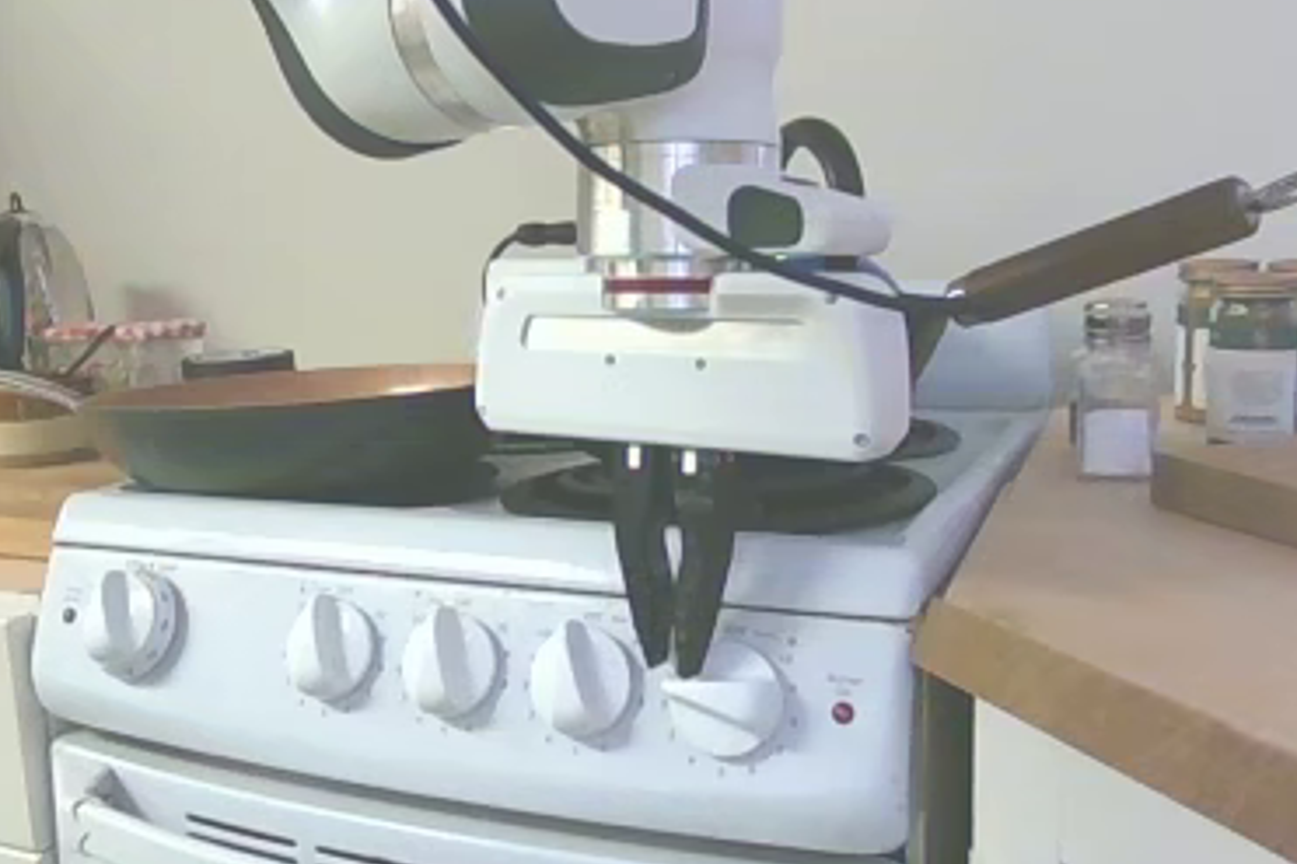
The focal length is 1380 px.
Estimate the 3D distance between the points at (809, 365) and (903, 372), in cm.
3.6
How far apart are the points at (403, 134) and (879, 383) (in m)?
0.214
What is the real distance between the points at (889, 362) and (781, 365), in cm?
4.2
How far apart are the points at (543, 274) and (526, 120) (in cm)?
11.1
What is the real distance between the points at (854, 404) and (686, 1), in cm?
16.3
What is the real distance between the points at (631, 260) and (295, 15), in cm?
17.0
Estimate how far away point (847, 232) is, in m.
0.521
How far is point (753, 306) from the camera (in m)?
0.550
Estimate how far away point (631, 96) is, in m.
0.516
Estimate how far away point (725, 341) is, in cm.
56.2
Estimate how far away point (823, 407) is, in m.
0.533
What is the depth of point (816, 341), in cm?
53.4
